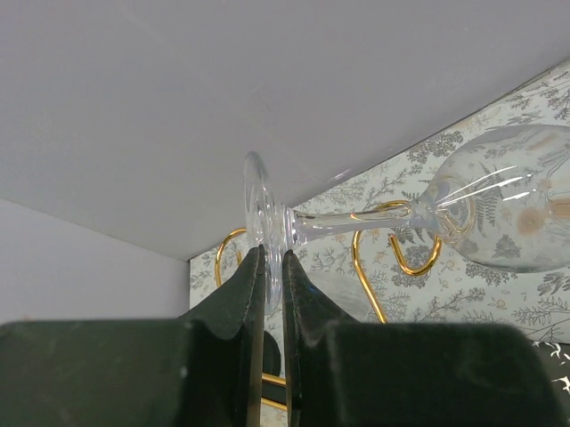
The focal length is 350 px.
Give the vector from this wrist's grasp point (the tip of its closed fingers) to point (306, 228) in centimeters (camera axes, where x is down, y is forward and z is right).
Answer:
(-1.3, 1.3, 1.5)

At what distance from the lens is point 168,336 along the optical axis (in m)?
0.034

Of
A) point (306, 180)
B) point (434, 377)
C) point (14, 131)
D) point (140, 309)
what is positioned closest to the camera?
point (434, 377)

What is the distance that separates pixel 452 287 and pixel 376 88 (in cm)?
28.0

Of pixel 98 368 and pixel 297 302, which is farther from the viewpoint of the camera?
pixel 297 302

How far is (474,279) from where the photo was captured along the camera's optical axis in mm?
426

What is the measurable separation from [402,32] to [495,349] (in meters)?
0.462

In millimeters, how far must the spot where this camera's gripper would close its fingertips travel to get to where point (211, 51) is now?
337

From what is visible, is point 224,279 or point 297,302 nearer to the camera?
point 297,302

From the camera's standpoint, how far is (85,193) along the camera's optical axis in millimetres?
569

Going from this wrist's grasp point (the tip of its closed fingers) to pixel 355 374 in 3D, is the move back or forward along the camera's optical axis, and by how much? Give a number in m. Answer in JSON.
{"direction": "back", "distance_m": 0.116}

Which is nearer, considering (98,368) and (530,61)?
(98,368)

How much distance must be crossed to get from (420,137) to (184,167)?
376mm

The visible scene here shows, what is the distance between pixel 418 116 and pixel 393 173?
0.302 ft

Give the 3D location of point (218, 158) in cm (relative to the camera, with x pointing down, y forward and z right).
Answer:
(-9.1, 54.7, -9.3)

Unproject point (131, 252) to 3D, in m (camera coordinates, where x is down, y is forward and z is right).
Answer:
(0.072, 0.702, -0.296)

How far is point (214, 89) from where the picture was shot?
44.4 cm

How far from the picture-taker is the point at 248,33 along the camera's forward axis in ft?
1.280

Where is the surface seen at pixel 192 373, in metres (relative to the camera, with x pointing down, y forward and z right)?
(0.017, 0.039, -0.009)

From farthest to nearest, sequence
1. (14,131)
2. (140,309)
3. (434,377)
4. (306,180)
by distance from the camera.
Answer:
(140,309) > (306,180) > (14,131) > (434,377)

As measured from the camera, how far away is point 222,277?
2.314 ft

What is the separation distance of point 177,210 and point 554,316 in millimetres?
562

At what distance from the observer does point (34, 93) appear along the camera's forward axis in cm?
41.6

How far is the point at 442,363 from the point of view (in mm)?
31

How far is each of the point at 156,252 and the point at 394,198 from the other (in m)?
0.500

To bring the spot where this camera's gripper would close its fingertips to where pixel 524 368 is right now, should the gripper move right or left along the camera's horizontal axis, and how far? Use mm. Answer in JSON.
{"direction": "right", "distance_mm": 23}

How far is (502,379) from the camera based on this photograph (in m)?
0.030
